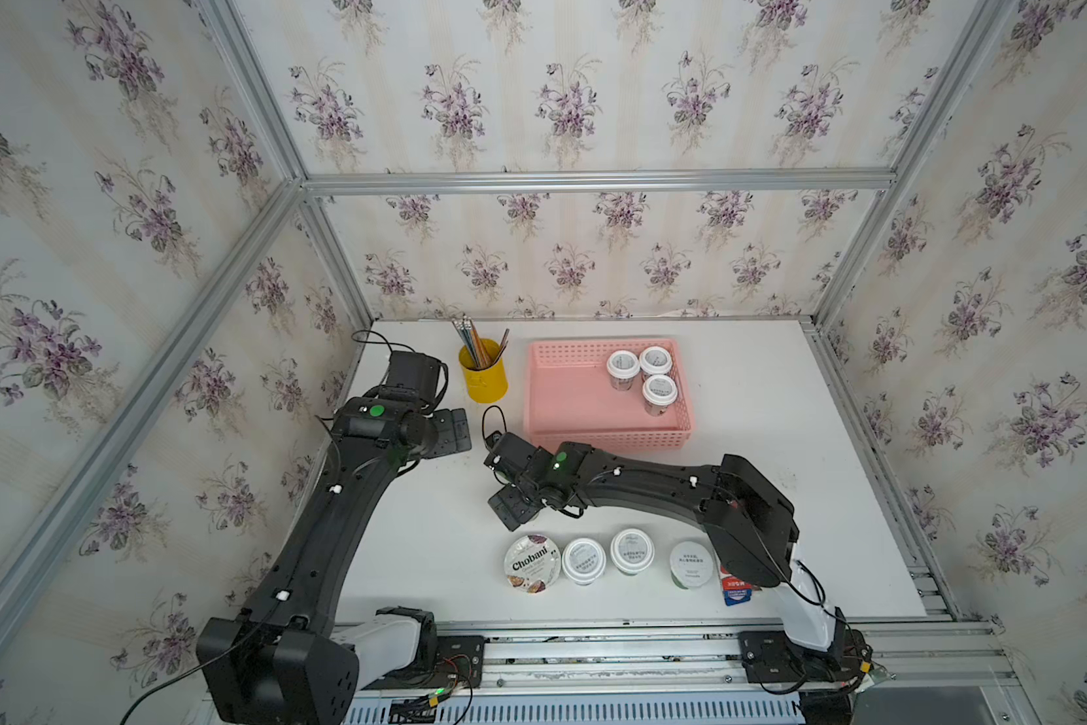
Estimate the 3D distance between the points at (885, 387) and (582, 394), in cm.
66.2
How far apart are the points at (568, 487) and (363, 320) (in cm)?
86.2
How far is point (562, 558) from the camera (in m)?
0.79
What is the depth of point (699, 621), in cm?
80.0
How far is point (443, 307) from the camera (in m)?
1.23
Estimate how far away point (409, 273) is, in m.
1.16
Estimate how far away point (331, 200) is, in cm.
100.2
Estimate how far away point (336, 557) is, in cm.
43.5
